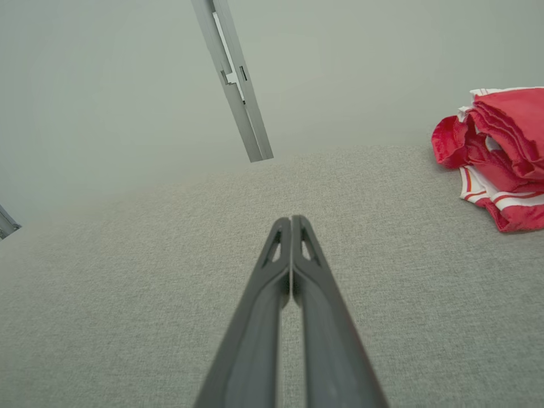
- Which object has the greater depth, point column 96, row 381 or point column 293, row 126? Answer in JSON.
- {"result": "point column 293, row 126"}
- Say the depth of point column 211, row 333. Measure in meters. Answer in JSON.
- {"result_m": 0.226}
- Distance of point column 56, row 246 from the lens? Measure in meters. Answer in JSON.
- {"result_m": 0.434}
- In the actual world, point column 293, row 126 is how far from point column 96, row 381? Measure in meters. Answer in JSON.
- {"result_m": 0.687}
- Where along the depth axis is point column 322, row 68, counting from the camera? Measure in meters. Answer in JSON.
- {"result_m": 0.687}
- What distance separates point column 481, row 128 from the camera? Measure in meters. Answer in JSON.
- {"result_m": 0.270}
